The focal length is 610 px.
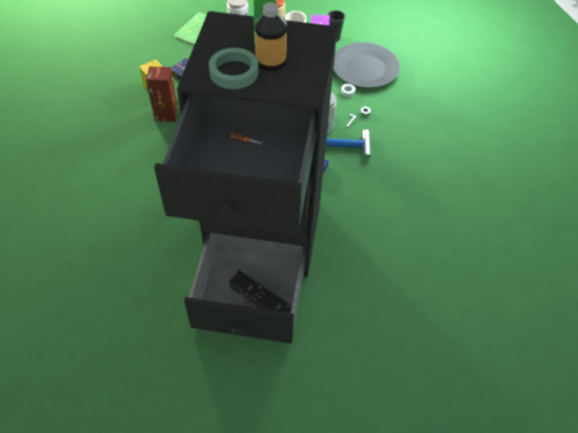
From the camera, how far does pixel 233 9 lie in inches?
91.62

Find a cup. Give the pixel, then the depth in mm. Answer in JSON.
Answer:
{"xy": [337, 21], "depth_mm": 2330}

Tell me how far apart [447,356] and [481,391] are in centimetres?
12.0

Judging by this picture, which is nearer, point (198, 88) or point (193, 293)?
point (198, 88)

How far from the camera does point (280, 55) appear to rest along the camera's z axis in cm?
127.5

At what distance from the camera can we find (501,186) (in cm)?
200.0

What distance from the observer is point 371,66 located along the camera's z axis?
233.3 cm

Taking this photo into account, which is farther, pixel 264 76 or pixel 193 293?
pixel 193 293

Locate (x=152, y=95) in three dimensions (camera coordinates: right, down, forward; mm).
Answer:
(-457, -404, 2047)

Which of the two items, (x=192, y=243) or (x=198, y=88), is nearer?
(x=198, y=88)

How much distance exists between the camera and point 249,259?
180.1 centimetres

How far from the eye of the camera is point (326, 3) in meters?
2.58

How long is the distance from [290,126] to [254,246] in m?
0.51

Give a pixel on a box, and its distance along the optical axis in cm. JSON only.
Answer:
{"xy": [257, 293], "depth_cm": 168.6}

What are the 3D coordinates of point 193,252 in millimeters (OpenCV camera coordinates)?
(-286, 107, 1824)

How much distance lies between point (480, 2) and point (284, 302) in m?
1.70

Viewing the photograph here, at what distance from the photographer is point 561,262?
1.83 m

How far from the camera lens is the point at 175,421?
152.6cm

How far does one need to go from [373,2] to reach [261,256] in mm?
1364
